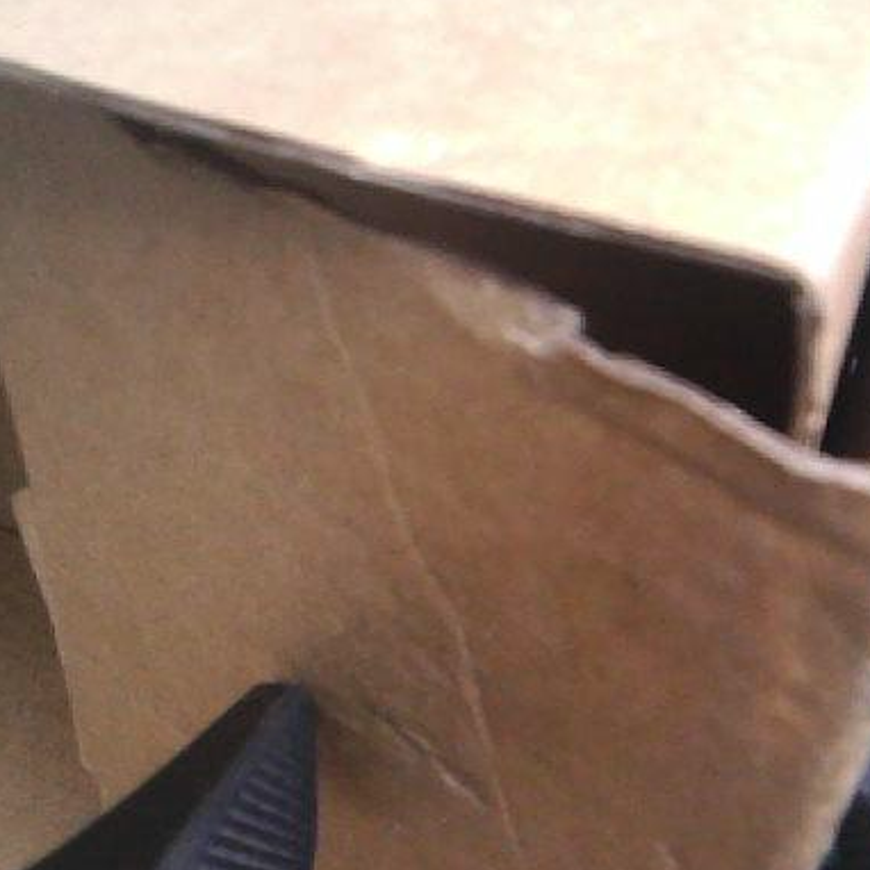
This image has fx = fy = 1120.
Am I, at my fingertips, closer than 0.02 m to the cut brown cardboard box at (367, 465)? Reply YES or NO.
NO
